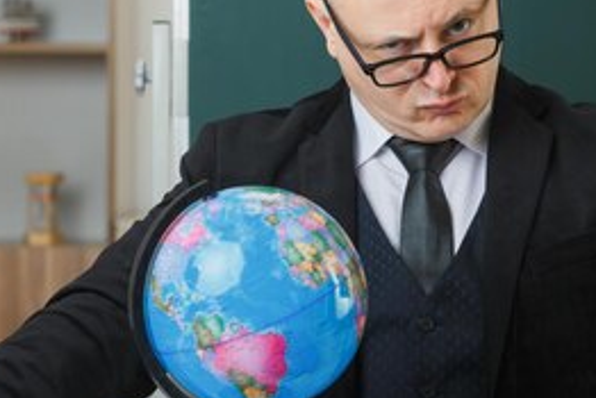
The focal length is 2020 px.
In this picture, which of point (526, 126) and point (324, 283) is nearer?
point (324, 283)

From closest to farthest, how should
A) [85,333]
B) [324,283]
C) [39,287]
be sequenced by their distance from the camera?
[324,283], [85,333], [39,287]

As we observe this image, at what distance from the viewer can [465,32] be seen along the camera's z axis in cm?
236

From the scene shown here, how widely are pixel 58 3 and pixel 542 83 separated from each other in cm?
251

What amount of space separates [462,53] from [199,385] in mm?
655

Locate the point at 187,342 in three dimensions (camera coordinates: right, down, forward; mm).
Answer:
(-101, 131, 1864)

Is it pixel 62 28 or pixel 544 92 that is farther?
pixel 62 28

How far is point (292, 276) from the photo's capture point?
1.85 m

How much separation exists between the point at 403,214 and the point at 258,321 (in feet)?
2.32

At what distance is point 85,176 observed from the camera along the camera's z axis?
5726mm

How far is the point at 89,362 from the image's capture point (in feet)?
7.56

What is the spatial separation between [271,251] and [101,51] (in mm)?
3680

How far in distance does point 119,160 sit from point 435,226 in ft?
10.5

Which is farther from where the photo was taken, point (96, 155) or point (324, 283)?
point (96, 155)

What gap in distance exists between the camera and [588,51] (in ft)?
11.4

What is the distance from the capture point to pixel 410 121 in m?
2.47

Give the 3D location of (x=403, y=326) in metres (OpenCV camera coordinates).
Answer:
(0.13, 0.16, 2.48)

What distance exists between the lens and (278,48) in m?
3.46

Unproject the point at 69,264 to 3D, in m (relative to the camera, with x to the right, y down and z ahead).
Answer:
(-0.60, 0.17, 5.34)

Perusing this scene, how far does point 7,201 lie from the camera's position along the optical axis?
227 inches

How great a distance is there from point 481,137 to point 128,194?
3169mm

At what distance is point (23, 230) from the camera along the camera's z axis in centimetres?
577

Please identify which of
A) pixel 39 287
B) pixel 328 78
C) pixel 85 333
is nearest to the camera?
pixel 85 333
